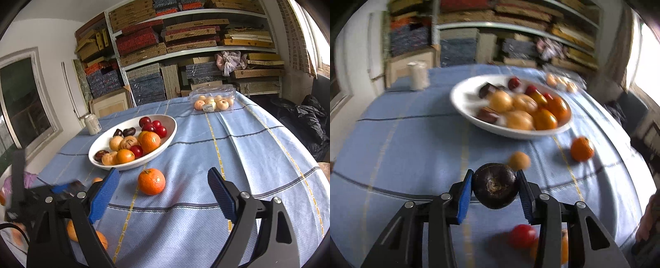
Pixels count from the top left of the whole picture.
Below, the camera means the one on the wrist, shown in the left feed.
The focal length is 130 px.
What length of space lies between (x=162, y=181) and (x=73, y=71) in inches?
71.24

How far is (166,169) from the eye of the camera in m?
0.240

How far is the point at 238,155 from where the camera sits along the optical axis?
21.5 cm

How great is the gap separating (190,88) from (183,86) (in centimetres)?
11.2

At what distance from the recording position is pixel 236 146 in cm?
23.7

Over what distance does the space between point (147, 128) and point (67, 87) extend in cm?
153.6

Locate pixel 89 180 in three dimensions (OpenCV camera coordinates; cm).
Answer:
(-18.1, 11.0, 26.0)

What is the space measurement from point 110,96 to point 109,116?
827mm

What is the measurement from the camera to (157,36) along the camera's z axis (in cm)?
101.7

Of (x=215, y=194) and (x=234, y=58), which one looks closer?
(x=215, y=194)

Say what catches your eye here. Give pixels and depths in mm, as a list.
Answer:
- counter (258, 148): 210 mm

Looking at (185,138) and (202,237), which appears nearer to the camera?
(202,237)

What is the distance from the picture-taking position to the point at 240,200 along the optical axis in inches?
2.49

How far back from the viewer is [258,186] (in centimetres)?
14.6

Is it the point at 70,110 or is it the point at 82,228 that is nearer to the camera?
the point at 82,228

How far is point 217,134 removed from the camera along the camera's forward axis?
295mm

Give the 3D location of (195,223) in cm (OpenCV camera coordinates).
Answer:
(4.3, 11.7, 13.6)

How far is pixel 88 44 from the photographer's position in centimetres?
114.2
